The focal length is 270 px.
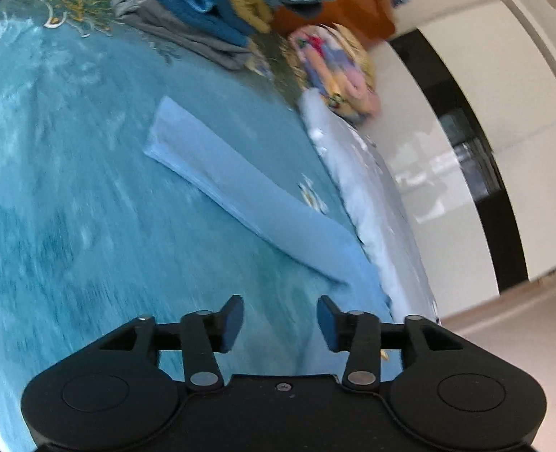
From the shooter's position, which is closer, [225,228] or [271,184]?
[225,228]

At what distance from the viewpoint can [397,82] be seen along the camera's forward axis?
5.209 feet

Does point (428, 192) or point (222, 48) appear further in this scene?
point (428, 192)

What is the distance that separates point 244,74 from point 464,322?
3853 mm

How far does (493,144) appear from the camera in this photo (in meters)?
1.359

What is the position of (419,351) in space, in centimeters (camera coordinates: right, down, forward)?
(4.3, 3.7, 6.7)

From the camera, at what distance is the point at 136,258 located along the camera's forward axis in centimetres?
16.0

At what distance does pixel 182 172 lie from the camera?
0.229 m

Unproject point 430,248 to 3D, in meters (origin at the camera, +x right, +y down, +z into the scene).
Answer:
(1.096, 0.157, 1.713)

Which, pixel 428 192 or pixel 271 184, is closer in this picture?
pixel 271 184

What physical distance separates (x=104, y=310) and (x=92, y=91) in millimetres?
173

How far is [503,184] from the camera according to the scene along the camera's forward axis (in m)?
1.374

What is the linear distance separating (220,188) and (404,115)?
180.6cm

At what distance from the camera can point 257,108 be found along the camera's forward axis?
0.450 meters

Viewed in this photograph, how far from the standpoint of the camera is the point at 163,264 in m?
0.177

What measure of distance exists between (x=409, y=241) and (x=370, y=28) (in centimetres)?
119.2

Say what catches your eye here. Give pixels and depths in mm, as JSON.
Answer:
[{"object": "floral pillow", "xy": [337, 69], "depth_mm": 956}, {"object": "pale blue-white quilt", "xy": [370, 196], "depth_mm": 625}, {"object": "light blue garment", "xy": [244, 188], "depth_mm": 306}]

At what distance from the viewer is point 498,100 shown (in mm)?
1259
